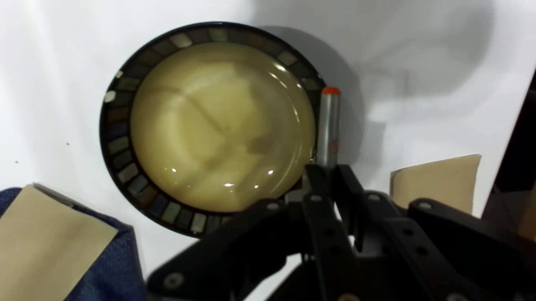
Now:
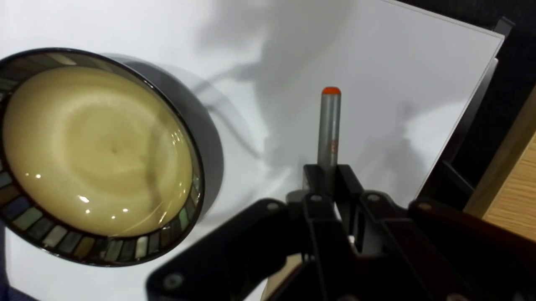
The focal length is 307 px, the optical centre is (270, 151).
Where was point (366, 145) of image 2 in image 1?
[470, 51]
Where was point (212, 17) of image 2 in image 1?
out of view
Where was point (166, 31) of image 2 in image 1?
out of view
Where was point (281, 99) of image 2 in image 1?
[379, 28]
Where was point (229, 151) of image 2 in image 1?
hidden
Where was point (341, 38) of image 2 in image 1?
out of view
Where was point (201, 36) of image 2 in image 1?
out of view
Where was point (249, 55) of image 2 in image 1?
out of view
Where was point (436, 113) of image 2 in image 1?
out of view
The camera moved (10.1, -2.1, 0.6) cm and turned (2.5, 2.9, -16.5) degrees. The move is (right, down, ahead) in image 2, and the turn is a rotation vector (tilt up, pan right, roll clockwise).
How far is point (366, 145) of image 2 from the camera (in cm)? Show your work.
In image 1: (470, 51)
Lens distortion: small
Without the rotation = (470, 51) rotated by (-2.5, -2.9, 16.5) degrees = (464, 124)
Shift in x = 464 - 366 = 98 px
Pixels from centre = 464 - 270 = 194 px
Depth = (focal length * move right - pixels from centre * move ahead) / shift = (307 * 10.1 - 194 * 0.6) / 98 = (3100.7 - 116.4) / 98 = 2984.3 / 98 = 30.5 cm
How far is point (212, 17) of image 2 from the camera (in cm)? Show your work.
In image 1: out of view, so can't triangulate
Depth ~ 25.7 cm
